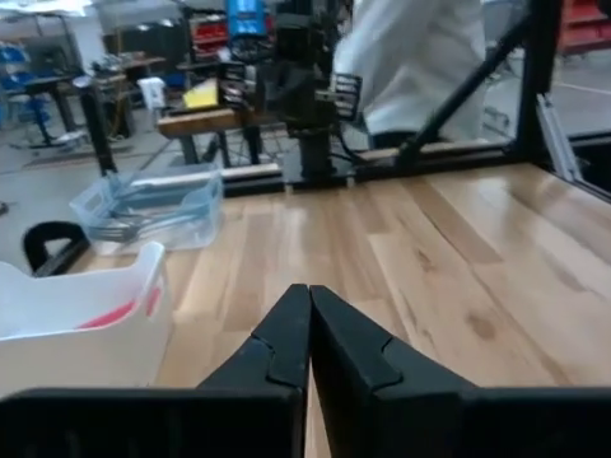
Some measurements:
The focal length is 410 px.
Compute the depth of pixel <38, 83> in camera coordinates. Report lengths in centimeters. -> 485
I'd like the distance from the camera to pixel <288, 209>. Report lengths in centimeters. -> 66
Is pixel <41, 300> more remote from the camera than pixel <38, 50>? (yes/no) -> no
Depth estimate for pixel <214, 180>, please. Report lengths in centimeters. -> 59
I need to know: is pixel <64, 205> over 700 cm from the camera? (yes/no) -> no
How far away from the viewer does pixel <135, 108> sit in centimeters? -> 526
